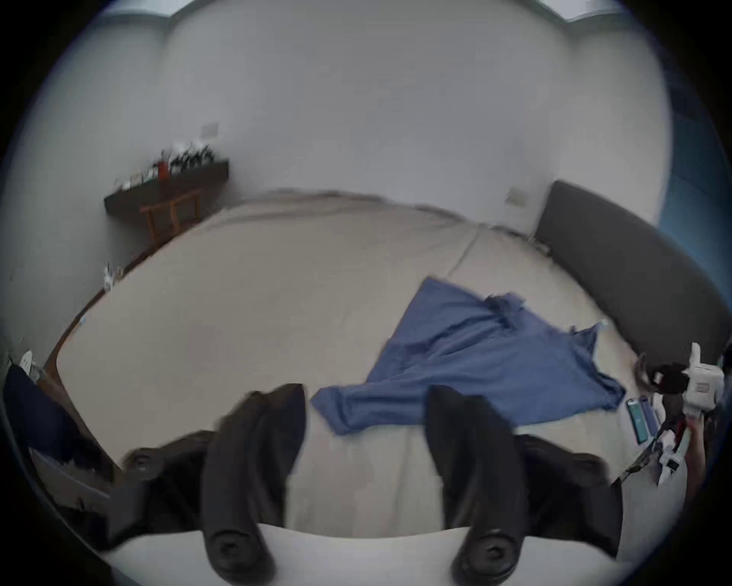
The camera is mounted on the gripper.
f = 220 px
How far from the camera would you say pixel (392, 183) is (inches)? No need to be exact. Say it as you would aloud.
forty-eight inches
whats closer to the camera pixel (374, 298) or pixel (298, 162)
pixel (374, 298)
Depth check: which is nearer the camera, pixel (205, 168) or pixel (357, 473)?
pixel (357, 473)
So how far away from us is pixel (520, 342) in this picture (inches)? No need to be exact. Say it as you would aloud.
sixteen inches
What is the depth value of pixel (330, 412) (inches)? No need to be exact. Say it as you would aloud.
eleven inches
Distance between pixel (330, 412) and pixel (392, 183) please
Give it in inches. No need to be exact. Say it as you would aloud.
fifty inches
